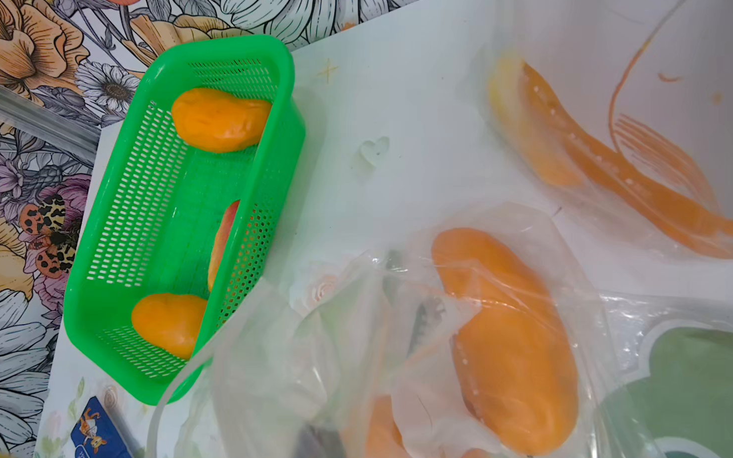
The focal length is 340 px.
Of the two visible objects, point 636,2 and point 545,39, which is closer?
point 636,2

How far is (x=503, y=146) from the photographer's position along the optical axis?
0.337 meters

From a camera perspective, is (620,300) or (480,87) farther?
(480,87)

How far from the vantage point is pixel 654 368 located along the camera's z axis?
0.858ft

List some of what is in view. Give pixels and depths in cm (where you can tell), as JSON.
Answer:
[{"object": "green basket", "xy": [94, 241], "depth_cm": 38.7}, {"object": "blue packet", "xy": [103, 454], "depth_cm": 36.8}, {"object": "mango", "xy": [168, 323], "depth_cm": 33.0}, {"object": "bag", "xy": [302, 344]}]

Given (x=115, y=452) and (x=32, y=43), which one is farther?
(x=32, y=43)

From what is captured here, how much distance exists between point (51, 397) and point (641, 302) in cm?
76.7

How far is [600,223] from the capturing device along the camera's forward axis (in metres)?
0.296

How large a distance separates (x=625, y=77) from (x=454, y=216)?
0.169 m

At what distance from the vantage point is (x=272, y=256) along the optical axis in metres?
0.392

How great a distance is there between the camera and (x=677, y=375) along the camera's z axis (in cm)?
25.6

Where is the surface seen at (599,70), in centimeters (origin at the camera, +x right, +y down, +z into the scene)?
(11.2, -7.3, 18.8)

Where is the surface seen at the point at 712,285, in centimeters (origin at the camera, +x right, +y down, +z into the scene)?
(23.2, 3.6, 26.6)

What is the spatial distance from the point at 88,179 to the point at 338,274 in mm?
616

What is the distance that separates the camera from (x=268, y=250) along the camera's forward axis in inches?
15.21

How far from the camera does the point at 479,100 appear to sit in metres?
0.355

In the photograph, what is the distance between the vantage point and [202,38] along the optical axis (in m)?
0.440

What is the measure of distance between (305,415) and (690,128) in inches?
9.93
